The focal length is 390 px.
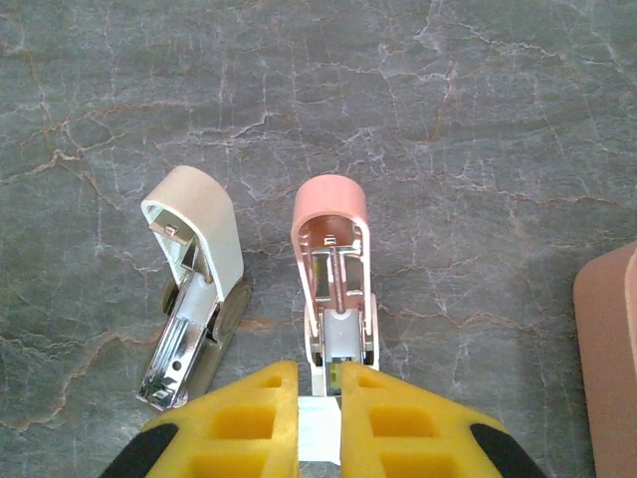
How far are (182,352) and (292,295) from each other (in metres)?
0.049

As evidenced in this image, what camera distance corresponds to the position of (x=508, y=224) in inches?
6.52

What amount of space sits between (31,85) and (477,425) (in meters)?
0.247

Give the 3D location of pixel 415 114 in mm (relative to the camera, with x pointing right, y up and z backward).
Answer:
(42, 55, -177)

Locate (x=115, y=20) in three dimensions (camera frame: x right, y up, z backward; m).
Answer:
(-0.107, 0.112, -0.200)

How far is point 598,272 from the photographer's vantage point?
0.446 feet

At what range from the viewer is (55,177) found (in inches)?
7.47

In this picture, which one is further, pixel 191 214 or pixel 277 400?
pixel 191 214

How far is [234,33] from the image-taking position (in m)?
0.192

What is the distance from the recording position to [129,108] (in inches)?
7.54

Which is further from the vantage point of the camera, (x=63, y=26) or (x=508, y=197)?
(x=63, y=26)

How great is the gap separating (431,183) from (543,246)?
0.054 m

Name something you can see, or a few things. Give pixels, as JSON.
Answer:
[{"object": "stapler", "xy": [333, 249]}]

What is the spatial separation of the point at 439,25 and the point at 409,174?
0.245 feet

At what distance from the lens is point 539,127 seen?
0.170 metres

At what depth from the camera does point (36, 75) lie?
20.0cm

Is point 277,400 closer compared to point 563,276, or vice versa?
point 277,400

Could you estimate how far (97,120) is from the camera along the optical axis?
19.2 cm
